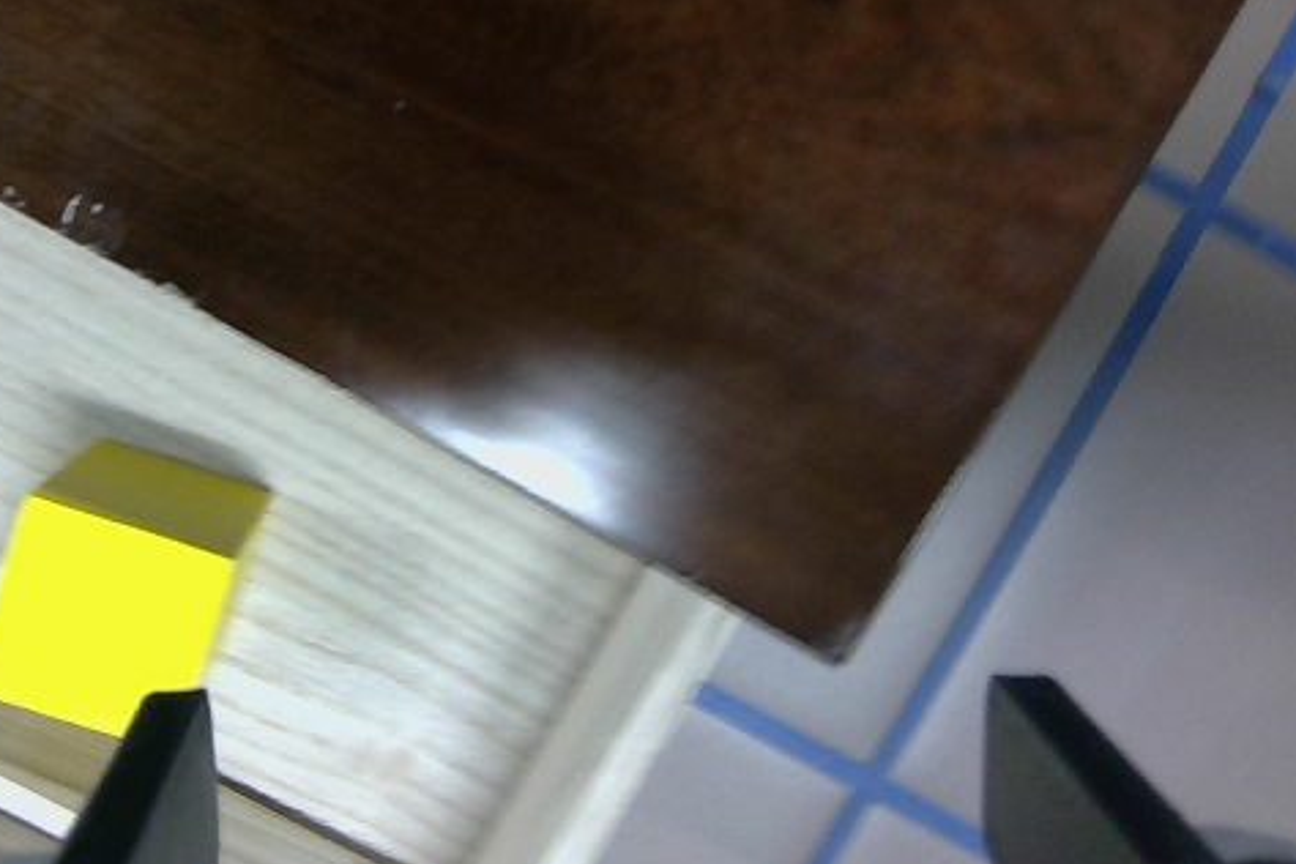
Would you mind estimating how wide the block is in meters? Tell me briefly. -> Close to 0.052m.
